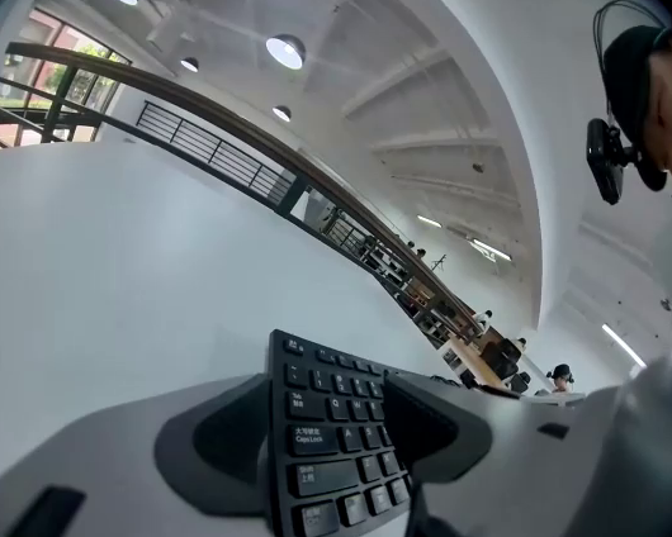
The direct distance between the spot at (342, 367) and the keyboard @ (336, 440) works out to 2.0 in.
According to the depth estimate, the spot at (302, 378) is 4.0 in from the camera.
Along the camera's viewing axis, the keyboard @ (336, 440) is 3.2 in out.
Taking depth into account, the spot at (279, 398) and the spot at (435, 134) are 180.1 in apart.
